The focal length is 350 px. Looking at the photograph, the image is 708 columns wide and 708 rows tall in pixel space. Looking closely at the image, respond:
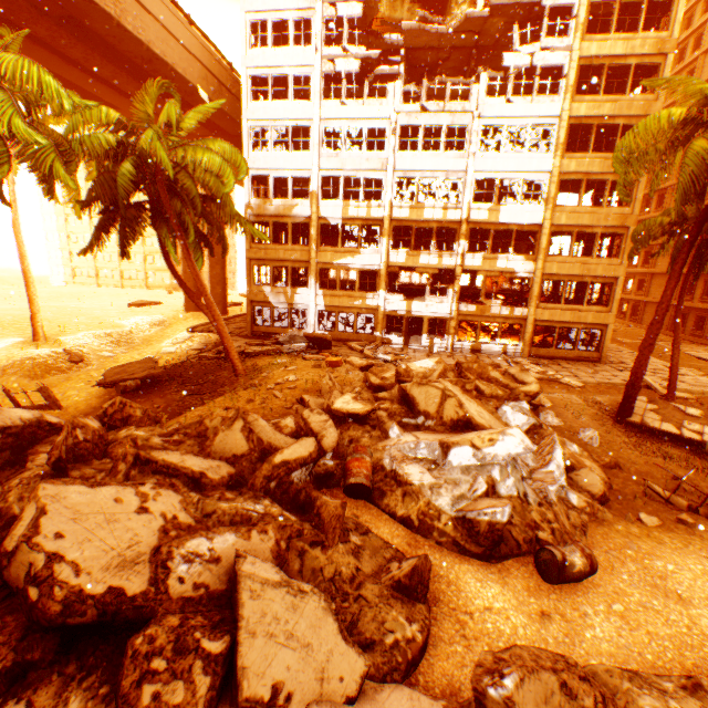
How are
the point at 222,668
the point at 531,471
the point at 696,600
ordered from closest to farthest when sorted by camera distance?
the point at 222,668, the point at 696,600, the point at 531,471

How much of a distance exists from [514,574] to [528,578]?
0.22 meters

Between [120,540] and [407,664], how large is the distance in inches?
148

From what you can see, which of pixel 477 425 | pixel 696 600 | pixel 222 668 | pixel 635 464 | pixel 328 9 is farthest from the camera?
pixel 328 9

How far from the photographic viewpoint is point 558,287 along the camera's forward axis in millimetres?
32062

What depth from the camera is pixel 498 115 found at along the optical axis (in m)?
21.4

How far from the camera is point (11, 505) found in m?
4.74

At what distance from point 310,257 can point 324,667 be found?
23891 mm

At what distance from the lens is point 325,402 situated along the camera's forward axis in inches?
416

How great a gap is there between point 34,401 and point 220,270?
21.5 meters

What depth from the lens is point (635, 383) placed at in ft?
43.1

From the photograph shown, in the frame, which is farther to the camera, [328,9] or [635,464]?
[328,9]

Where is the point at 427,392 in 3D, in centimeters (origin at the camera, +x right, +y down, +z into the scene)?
(197, 102, 950)

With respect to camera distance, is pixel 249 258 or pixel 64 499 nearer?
pixel 64 499

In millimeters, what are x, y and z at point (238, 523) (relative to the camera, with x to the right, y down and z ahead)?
(-1725, 2533, 5281)

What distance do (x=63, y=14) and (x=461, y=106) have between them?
835 inches

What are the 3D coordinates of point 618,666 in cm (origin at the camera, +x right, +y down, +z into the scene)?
(313, 369, 418)

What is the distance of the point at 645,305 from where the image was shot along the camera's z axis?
40.5m

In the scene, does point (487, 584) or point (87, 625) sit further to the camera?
point (487, 584)

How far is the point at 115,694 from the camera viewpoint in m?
3.29

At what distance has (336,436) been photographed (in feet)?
26.1

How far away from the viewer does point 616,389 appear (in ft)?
60.2

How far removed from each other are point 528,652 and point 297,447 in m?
4.26
